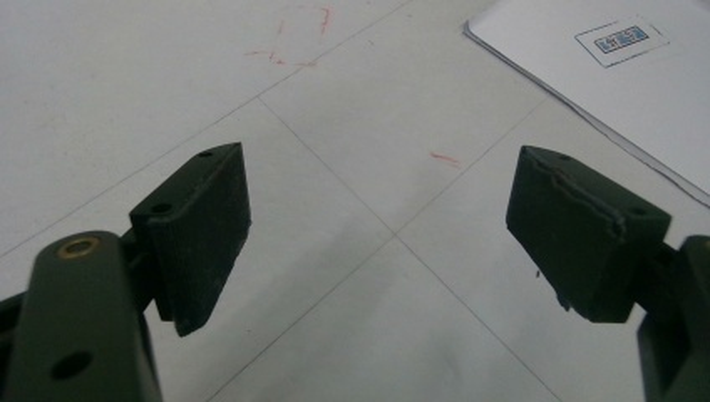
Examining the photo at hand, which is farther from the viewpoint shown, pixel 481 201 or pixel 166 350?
pixel 481 201

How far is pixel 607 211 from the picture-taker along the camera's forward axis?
0.228 ft

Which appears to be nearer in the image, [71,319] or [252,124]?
[71,319]

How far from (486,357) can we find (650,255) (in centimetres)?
6.8

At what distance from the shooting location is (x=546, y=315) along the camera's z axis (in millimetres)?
127

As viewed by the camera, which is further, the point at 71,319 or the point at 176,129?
the point at 176,129

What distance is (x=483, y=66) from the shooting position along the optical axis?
17.7 centimetres

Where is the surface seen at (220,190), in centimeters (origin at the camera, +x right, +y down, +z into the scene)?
(-3.3, -0.3, 8.9)

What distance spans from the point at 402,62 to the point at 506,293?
0.116 metres

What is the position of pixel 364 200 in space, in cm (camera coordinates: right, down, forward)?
(0.4, 0.0, 14.6)

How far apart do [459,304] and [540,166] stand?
0.201 feet

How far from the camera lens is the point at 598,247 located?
0.234ft

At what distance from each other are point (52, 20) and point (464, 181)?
0.739 feet

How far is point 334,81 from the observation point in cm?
17.3

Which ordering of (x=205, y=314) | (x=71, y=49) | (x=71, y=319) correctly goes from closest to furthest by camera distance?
(x=71, y=319), (x=205, y=314), (x=71, y=49)

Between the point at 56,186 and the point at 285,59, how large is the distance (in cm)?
11.3

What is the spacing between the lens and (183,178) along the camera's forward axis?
84 mm

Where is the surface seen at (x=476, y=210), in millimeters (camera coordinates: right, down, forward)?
(49, 4, 144)

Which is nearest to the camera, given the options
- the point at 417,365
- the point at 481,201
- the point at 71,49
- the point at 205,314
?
the point at 205,314

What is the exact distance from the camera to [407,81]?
0.567ft

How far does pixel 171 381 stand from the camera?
115 millimetres

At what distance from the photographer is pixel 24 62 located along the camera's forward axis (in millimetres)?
176

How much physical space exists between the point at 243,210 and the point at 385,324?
6.2 cm
